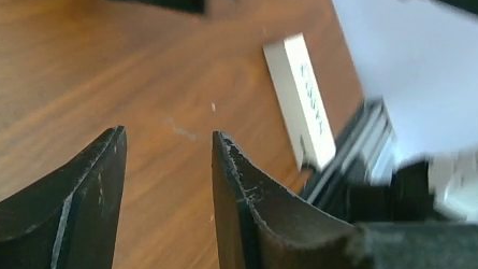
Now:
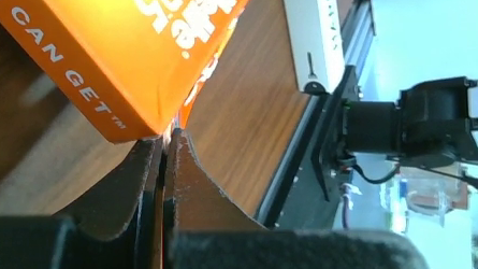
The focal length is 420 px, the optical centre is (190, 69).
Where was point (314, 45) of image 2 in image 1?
[301, 127]
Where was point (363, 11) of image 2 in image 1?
[375, 112]
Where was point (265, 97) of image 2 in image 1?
[263, 168]
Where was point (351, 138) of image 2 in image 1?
[356, 212]
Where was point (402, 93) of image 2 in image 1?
[393, 176]
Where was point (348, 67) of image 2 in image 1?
[356, 156]
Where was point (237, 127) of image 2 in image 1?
hidden
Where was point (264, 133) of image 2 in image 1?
hidden
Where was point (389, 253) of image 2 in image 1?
on the gripper
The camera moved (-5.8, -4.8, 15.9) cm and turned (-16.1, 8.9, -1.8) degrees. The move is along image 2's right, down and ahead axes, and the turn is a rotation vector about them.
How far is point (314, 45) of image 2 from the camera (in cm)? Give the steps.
In image 1: (301, 127)
Lens distortion: small
Corrected for the turn = (301, 127) rotated by (16.1, -8.9, 1.8) degrees = (233, 10)
Parallax in x = 233 - 314 = -81 px
Pixels from centre = 233 - 190 = 43 px
Depth = (focal length * move right - pixels from centre * move ahead) / parallax = (420 * (-5.8) - 43 * 15.9) / (-81) = (-2436 - 683.7) / (-81) = -3119.7 / (-81) = 38.5 cm
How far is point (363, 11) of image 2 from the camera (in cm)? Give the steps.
In image 1: (375, 112)
Lens distortion: small
Corrected for the turn = (375, 112) rotated by (16.1, -8.9, 1.8) degrees = (303, -2)
Parallax in x = 303 - 363 = -60 px
Pixels from centre = 303 - 190 = 113 px
Depth = (focal length * move right - pixels from centre * move ahead) / parallax = (420 * (-5.8) - 113 * 15.9) / (-60) = (-2436 - 1796.7) / (-60) = -4232.7 / (-60) = 70.5 cm
